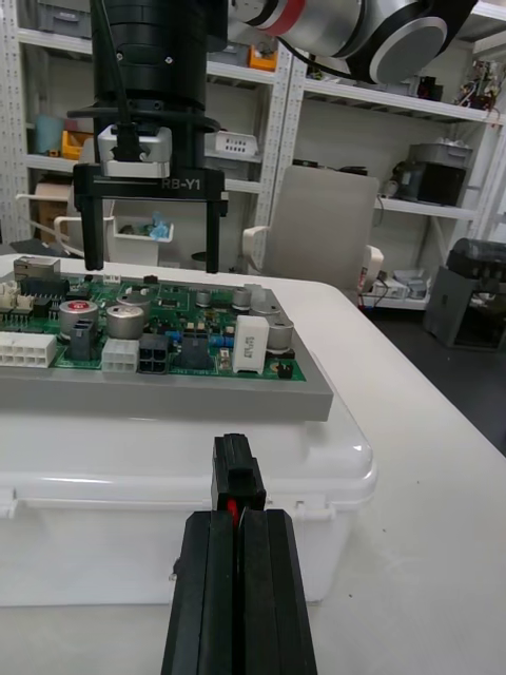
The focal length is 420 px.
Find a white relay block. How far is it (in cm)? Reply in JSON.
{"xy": [250, 348], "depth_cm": 18.4}
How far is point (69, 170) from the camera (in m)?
2.26
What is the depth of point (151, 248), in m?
2.41
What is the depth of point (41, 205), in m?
2.09
